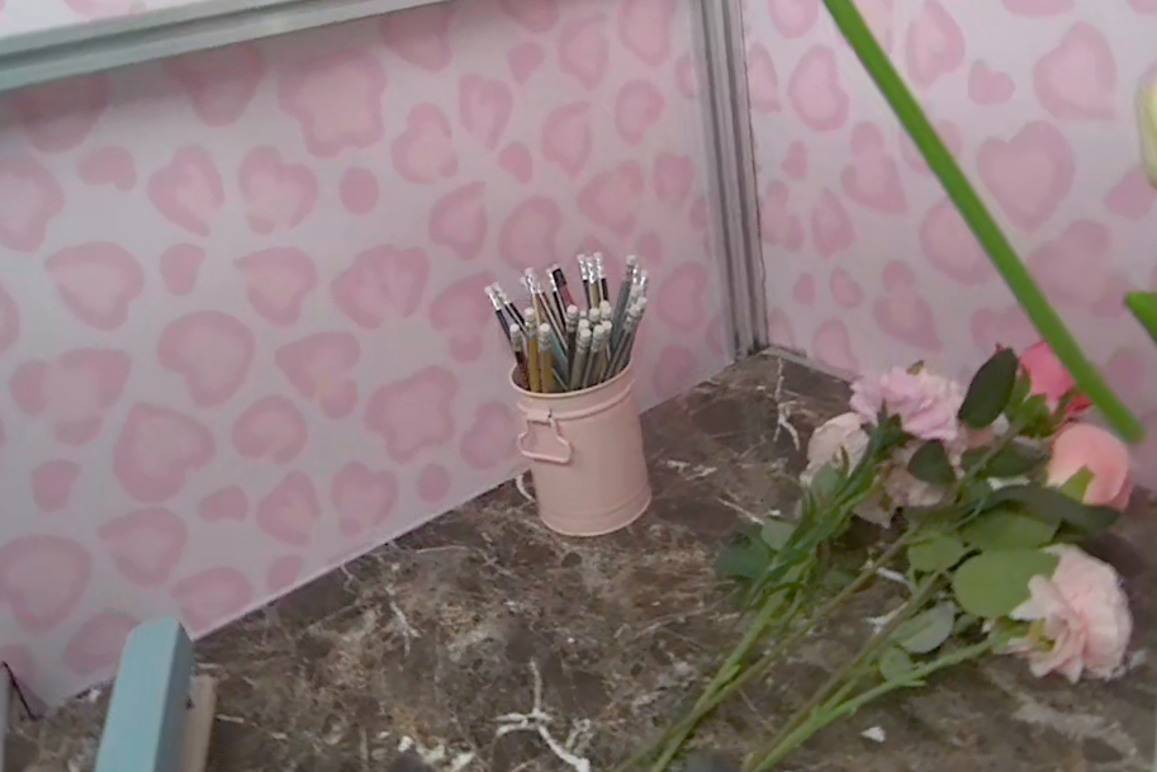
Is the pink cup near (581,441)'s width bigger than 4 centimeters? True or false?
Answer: True
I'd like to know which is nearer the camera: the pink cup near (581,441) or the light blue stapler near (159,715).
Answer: The light blue stapler is nearer.
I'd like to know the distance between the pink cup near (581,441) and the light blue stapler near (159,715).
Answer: About 30.5 centimeters, straight-line.
